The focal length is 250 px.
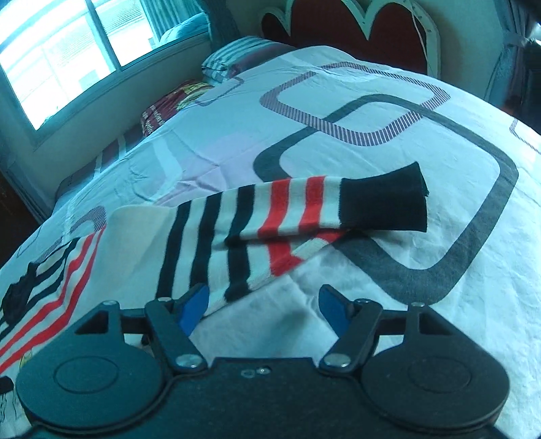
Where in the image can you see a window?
(68,50)

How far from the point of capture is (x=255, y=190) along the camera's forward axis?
252mm

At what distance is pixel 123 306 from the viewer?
20.7 cm

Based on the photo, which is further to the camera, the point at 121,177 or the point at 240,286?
the point at 121,177

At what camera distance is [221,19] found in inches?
52.22

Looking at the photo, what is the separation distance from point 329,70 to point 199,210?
1.273 feet

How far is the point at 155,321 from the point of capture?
0.08m

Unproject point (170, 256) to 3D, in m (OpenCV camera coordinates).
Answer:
(-0.092, 0.025, 0.231)

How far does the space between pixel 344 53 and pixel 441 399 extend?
65.1cm

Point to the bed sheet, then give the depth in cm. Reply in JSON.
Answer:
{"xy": [372, 101], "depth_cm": 31.7}

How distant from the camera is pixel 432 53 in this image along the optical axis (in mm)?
673

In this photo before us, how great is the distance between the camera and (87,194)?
408 mm

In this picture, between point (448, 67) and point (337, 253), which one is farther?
point (448, 67)

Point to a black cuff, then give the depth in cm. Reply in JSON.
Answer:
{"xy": [382, 199], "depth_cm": 18.5}

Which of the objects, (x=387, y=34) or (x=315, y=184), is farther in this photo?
(x=387, y=34)

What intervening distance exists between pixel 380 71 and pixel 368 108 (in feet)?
0.57

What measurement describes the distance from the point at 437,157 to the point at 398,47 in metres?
1.03

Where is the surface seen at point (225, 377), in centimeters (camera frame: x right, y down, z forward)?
(-1.0, 3.4, 5.2)

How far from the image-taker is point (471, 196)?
0.583 feet

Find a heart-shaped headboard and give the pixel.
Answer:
(355, 20)

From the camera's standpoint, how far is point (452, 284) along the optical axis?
142mm
